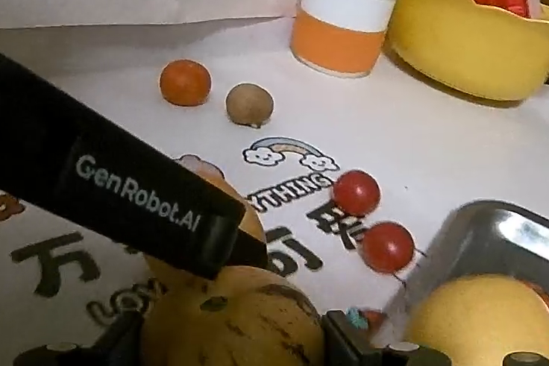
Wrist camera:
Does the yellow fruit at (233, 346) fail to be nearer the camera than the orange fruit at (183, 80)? no
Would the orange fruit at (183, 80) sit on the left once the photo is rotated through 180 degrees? no
